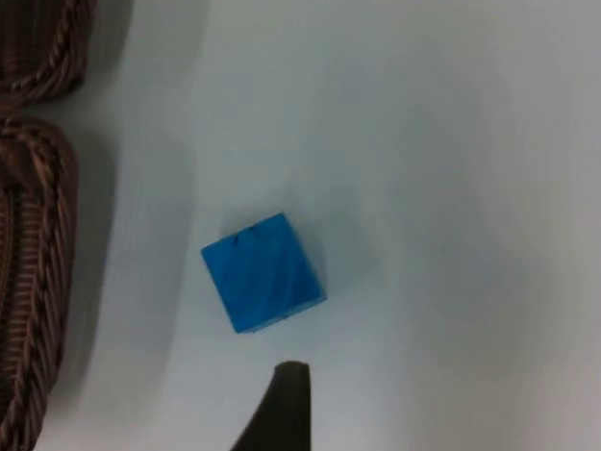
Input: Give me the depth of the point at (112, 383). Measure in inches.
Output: 13.7 inches
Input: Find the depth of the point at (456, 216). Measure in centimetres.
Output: 34.7 centimetres
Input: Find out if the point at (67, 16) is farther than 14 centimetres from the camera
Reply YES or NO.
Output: YES
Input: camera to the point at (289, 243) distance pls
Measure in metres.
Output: 0.305 metres
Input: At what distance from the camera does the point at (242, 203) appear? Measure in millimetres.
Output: 363 millimetres
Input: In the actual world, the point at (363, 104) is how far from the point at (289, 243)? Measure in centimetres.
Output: 11.5 centimetres
